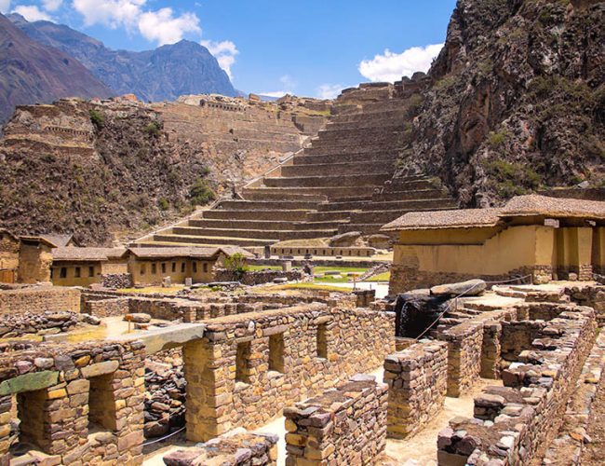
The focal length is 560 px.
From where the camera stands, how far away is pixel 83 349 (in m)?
6.27

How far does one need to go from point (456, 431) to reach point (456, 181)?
184 ft

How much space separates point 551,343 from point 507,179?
43.6 meters

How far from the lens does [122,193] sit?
76.2m

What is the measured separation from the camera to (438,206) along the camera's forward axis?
57562mm

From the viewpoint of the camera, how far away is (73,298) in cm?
2009

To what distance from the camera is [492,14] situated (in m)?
77.7

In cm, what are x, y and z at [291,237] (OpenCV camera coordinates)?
(-117, 46, 6109)

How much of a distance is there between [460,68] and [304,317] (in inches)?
3034

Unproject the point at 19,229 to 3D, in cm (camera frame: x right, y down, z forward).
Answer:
(-2949, -34, 5819)

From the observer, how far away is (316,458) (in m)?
5.46

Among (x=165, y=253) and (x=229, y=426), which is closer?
(x=229, y=426)

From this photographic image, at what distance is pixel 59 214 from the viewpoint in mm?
63312

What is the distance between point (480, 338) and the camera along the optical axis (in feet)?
33.4

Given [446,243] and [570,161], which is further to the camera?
[570,161]

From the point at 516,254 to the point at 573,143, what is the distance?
3436cm

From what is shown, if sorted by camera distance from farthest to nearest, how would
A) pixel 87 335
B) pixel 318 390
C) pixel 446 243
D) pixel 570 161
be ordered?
pixel 570 161 → pixel 446 243 → pixel 87 335 → pixel 318 390

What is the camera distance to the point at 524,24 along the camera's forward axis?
58.5 metres

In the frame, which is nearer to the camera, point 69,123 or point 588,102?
point 588,102

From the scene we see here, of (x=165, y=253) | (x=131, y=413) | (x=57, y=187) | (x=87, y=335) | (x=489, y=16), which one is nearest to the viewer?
(x=131, y=413)

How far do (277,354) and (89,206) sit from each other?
6449 centimetres

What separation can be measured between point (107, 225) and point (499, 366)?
65410 mm

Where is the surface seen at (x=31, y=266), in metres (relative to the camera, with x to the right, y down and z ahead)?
(-14.32, 1.74, 29.52)
